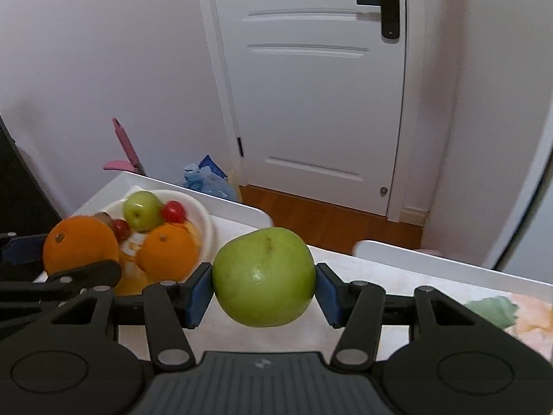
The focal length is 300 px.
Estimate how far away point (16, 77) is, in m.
0.556
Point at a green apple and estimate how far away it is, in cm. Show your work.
Location: (265, 273)
Edge pixels: (214, 285), (315, 270)
Size in pixels = √((315 − 214)² + (285 − 270)²) = 102 px
Physical size ≈ 4.2 cm
Depth = focal length × physical size / size in pixels = 300 × 4.2 / 102 = 12.4 cm
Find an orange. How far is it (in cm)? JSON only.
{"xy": [79, 241], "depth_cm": 15.7}
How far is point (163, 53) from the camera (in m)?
1.005
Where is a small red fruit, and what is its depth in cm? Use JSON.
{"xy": [172, 212], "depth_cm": 38.4}
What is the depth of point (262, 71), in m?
1.191
